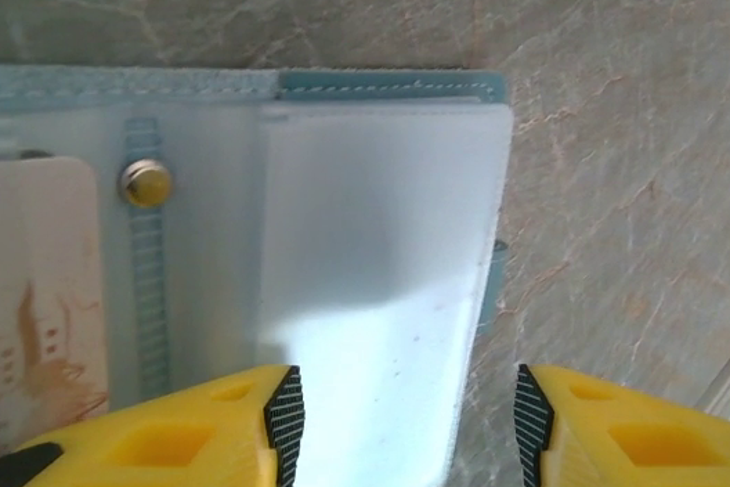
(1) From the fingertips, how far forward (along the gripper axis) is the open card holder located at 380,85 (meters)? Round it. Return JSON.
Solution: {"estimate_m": 0.03}
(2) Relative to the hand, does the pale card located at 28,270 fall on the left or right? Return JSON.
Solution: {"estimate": "left"}
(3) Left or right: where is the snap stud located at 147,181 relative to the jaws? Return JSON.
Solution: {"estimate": "left"}
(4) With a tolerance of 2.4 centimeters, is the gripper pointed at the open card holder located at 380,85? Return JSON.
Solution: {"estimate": false}
